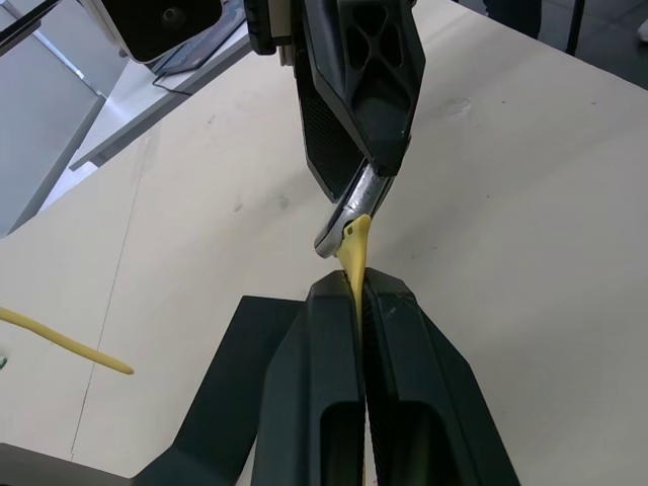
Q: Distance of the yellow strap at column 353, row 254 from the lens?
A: 89 mm
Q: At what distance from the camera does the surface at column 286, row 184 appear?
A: 335 mm
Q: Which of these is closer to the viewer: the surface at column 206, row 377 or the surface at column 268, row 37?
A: The surface at column 268, row 37
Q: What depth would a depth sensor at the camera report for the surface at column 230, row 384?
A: 230 mm
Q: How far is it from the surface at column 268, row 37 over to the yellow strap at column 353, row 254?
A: 91 mm
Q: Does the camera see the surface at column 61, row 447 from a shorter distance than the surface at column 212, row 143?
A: Yep
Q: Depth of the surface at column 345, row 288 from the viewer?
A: 80 mm
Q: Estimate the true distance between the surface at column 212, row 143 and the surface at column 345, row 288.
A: 447 mm
